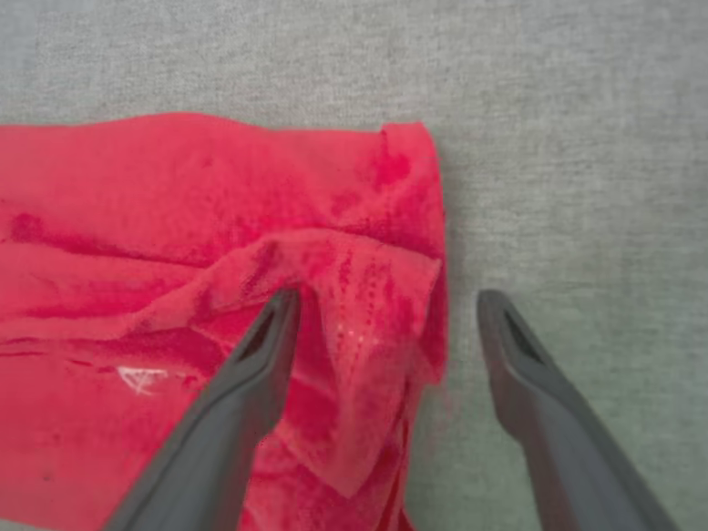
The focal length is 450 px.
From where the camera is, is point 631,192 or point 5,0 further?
point 5,0

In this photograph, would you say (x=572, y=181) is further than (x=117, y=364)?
No

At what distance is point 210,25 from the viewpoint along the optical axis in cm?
14.8

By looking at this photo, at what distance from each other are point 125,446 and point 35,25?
0.534 feet

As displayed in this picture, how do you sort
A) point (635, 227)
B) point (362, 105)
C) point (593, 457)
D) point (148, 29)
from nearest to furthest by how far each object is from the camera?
point (593, 457), point (635, 227), point (362, 105), point (148, 29)

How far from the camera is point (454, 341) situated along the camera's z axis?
0.117 m

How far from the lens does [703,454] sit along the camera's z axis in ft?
0.323

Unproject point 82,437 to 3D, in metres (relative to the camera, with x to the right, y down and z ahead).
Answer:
(-0.088, 0.056, 0.146)

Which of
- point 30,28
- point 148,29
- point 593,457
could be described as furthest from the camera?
point 30,28

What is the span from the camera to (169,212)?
132mm

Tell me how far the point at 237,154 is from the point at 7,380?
120 millimetres

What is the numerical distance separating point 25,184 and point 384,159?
124 mm

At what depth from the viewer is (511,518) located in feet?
0.364

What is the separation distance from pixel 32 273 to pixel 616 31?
0.617 feet

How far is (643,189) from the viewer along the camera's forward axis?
0.105 metres

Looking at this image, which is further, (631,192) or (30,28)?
(30,28)

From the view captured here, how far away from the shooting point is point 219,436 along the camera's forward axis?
70 mm

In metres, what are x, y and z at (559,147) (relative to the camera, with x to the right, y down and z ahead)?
(0.053, -0.031, 0.112)

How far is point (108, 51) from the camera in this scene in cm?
16.1

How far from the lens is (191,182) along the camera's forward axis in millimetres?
131

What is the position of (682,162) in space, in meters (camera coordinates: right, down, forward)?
(0.081, -0.026, 0.103)

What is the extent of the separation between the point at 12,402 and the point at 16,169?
0.081 m

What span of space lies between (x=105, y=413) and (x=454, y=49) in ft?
0.505
